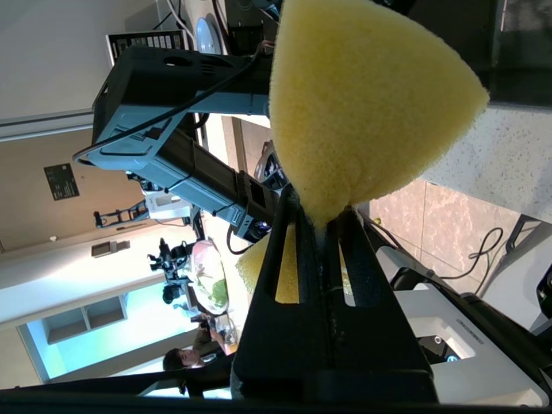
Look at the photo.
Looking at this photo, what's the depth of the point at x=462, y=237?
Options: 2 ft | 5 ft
5 ft

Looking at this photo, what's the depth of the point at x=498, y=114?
1 ft

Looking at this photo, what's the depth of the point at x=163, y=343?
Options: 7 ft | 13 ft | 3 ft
13 ft

